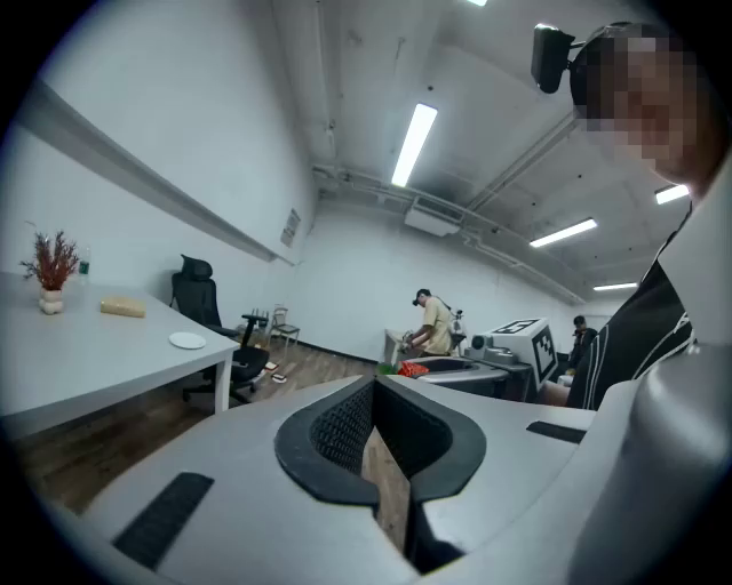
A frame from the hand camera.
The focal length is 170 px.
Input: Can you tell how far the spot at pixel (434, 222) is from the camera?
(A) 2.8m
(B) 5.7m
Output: (A)
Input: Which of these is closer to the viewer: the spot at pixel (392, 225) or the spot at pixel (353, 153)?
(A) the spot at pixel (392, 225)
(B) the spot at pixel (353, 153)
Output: (B)
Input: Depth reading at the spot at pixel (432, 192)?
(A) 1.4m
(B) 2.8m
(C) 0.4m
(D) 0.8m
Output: (B)
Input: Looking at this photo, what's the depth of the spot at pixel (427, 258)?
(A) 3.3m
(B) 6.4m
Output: (A)
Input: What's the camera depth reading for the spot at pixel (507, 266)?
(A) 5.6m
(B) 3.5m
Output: (B)
